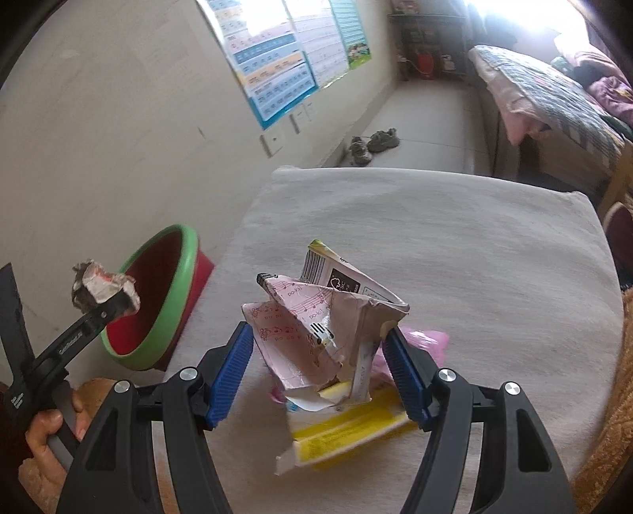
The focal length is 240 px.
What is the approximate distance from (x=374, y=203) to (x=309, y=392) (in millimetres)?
233

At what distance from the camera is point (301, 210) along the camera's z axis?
30.9cm

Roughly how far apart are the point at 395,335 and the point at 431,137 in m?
1.325

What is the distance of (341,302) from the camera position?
4.51 inches

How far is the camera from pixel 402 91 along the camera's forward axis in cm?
148.7

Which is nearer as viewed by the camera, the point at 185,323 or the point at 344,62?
the point at 185,323

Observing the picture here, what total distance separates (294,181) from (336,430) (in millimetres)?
325

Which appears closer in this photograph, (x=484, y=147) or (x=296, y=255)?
(x=296, y=255)

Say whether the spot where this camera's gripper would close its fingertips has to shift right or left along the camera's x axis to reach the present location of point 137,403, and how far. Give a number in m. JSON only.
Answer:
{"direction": "left", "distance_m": 0.063}

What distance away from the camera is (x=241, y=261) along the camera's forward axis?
29.3cm

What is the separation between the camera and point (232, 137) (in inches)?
23.20

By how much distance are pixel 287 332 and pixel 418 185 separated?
0.248m

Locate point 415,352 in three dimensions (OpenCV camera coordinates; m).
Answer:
(0.039, 0.034, 0.086)

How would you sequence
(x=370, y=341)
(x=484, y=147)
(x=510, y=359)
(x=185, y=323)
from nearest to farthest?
1. (x=370, y=341)
2. (x=510, y=359)
3. (x=185, y=323)
4. (x=484, y=147)

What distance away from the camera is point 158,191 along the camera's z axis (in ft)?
1.506

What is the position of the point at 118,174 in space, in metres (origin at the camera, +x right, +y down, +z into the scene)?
(-0.422, -0.196, 0.358)

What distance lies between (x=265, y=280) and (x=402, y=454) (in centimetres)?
16.6

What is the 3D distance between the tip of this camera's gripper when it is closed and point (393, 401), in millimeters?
69

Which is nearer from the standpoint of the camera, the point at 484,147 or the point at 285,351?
the point at 285,351

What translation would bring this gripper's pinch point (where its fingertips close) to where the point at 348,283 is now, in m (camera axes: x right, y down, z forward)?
(0.016, -0.027, 0.005)

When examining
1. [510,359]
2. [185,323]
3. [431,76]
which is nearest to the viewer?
[510,359]

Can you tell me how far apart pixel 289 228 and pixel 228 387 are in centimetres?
23.8

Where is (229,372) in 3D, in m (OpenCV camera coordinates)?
(-0.034, 0.040, 0.083)

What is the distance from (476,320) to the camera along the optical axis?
173 mm

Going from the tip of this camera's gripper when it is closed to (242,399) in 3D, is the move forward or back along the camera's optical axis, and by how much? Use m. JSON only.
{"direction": "forward", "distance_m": 0.068}

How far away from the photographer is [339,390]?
11.1 cm

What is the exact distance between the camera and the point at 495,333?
16.1 centimetres
